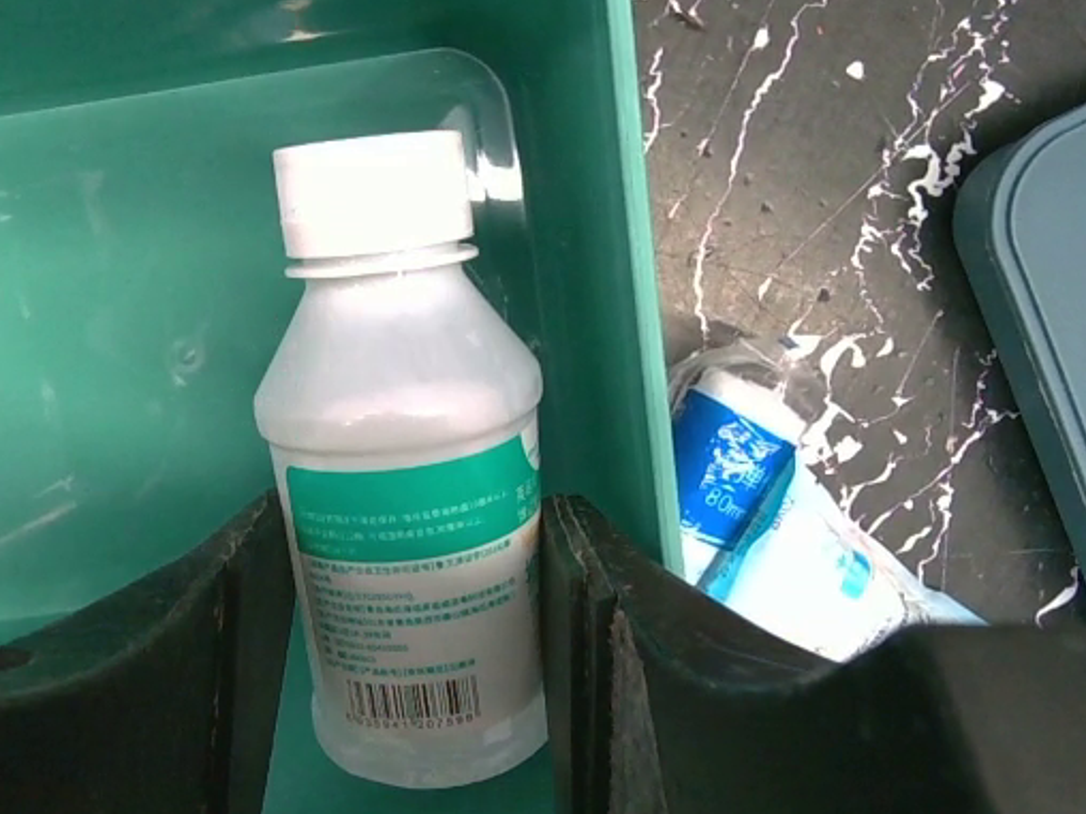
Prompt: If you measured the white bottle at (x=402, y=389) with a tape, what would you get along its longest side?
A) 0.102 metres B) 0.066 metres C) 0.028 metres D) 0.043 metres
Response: A

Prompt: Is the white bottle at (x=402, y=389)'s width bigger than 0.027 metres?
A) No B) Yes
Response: B

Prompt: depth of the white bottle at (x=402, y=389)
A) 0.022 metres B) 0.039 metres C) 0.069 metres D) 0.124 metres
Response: D

